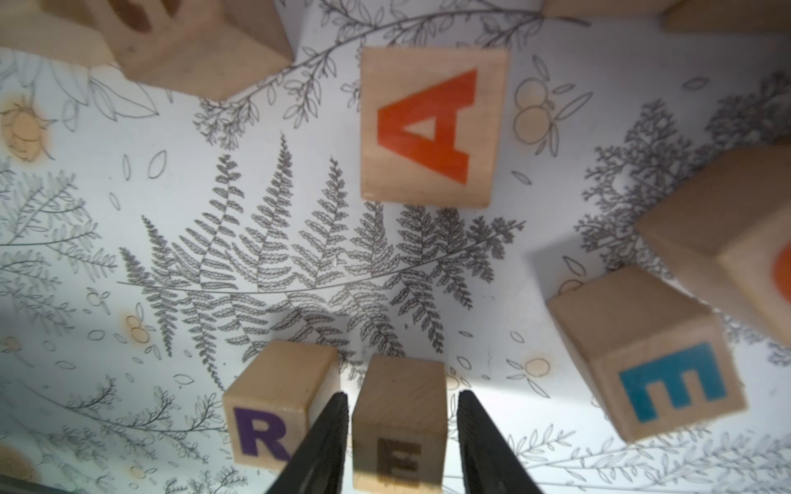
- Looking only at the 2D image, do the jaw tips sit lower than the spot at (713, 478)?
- no
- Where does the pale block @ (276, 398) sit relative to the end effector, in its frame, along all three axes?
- left 0.040 meters, up 0.008 meters and back 0.004 meters
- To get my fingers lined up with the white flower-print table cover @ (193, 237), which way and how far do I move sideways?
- left 0.080 meters
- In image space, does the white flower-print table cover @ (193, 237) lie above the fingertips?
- yes
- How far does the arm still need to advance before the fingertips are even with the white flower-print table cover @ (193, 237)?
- roughly 0.034 meters
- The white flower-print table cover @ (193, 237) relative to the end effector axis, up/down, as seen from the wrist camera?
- up 0.044 meters
